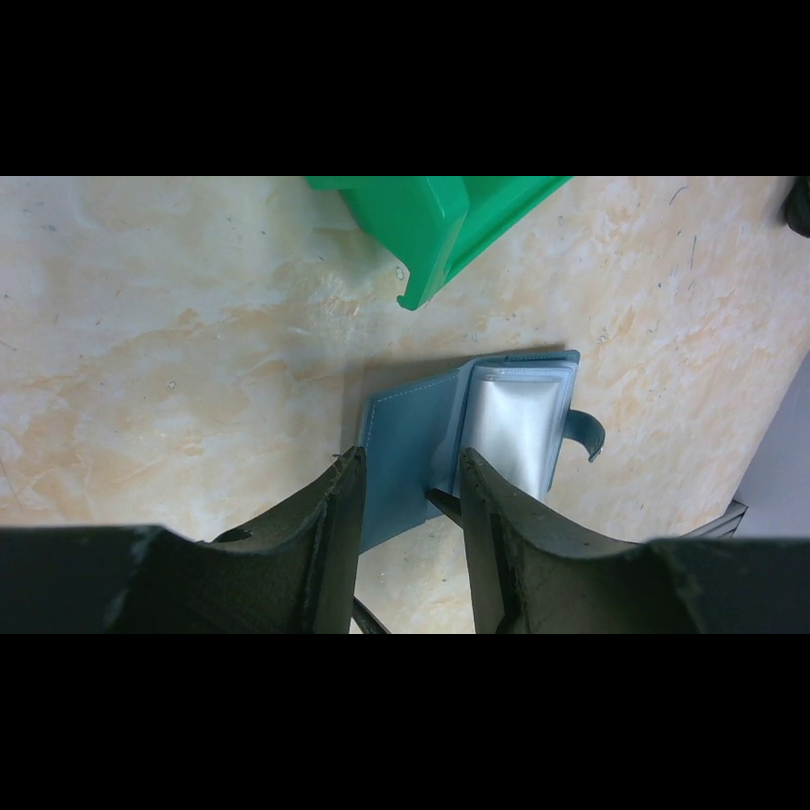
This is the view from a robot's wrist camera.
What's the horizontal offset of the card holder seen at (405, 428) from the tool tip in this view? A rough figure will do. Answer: left by 3 millimetres
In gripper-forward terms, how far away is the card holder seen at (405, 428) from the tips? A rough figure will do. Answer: ~48 millimetres
